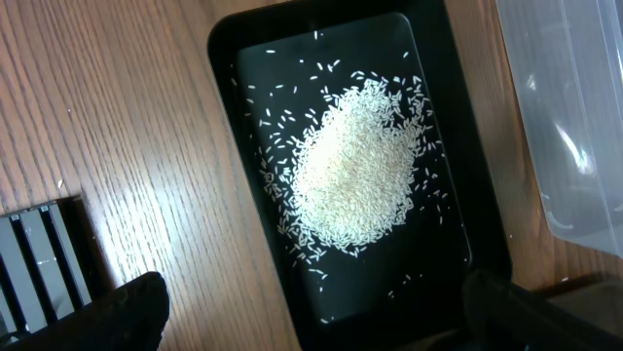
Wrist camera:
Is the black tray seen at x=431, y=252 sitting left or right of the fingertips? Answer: Right
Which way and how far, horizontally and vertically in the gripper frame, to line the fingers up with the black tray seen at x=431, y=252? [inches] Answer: 4.3 in to the right; 4.7 in down
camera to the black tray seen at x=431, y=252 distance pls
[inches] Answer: 11.5 in
